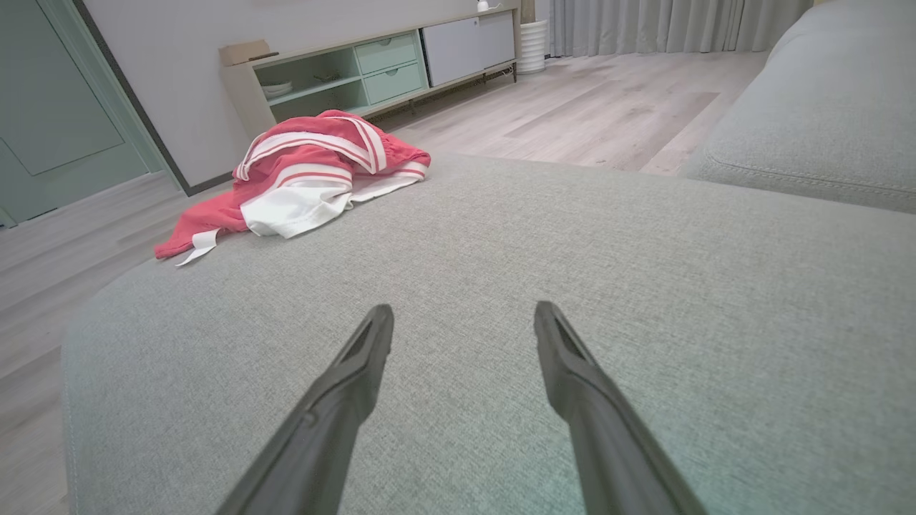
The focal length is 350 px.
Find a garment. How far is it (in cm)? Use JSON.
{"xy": [308, 179], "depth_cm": 34.5}
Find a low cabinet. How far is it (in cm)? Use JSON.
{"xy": [373, 64], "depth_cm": 188.5}
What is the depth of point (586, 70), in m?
2.75
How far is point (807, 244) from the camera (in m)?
0.19
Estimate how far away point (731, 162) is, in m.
0.41
